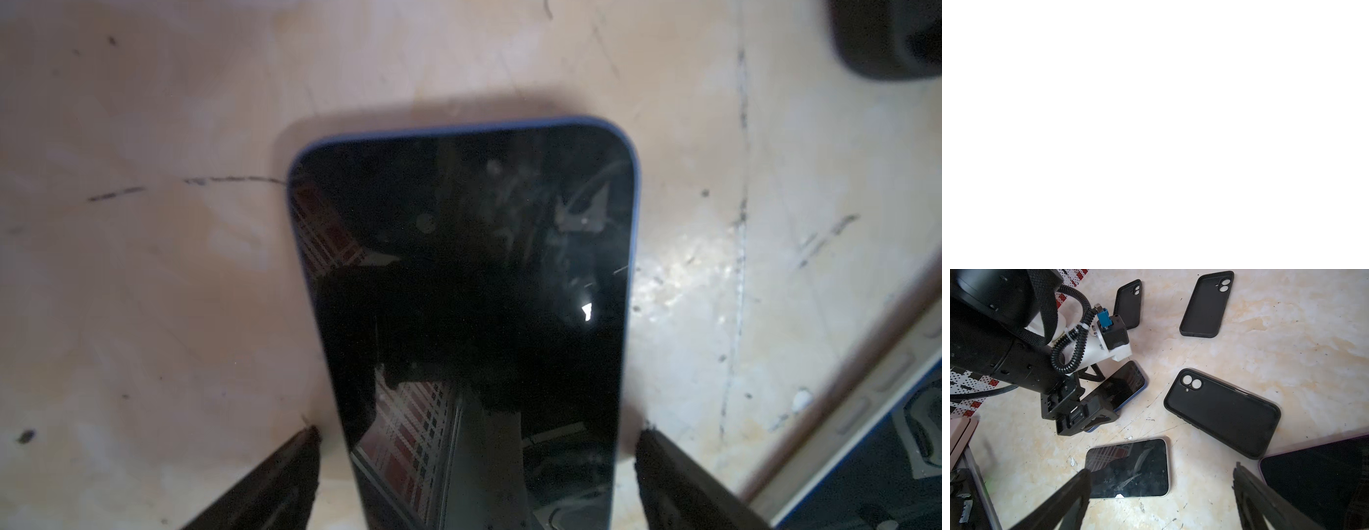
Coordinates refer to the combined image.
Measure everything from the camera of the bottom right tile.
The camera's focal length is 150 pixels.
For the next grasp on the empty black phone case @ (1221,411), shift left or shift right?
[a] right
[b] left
[a]
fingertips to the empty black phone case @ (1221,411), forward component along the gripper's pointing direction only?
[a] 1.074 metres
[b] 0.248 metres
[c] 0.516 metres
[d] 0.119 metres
[d]
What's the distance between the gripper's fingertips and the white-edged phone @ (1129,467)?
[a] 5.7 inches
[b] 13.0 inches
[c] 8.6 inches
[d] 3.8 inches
[a]
